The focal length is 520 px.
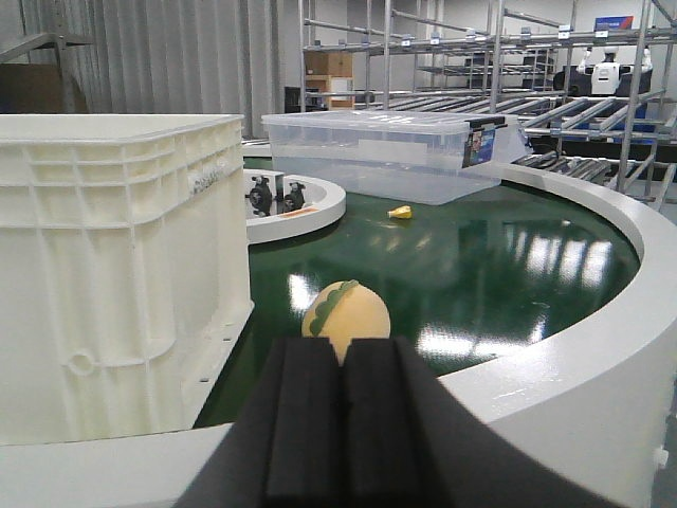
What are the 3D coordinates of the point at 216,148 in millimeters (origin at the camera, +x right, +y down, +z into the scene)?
(-108, -79, 468)

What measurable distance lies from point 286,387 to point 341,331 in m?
0.335

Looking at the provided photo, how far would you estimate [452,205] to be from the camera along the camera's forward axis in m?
1.041

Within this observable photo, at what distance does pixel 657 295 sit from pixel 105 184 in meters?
0.480

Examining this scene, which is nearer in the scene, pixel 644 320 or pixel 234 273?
pixel 644 320

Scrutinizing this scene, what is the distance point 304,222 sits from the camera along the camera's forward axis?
860 millimetres

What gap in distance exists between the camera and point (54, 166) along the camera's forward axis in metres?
0.299

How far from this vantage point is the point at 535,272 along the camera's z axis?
0.691 meters

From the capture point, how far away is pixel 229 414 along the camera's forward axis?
398 mm

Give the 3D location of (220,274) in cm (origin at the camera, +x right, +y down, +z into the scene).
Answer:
(-11.7, 3.8, 52.5)

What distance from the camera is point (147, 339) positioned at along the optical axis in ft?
1.087

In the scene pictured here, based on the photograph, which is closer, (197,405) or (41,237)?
(41,237)

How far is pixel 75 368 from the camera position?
1.063 feet

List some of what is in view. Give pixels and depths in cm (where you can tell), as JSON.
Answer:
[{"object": "yellow ball", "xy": [346, 311], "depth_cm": 43.9}, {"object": "clear plastic bin", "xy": [386, 158]}]

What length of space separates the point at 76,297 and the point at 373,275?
42.5 centimetres

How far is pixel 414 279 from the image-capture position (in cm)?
67.4

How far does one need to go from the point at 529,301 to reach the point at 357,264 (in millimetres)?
234

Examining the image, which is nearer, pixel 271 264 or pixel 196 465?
pixel 196 465
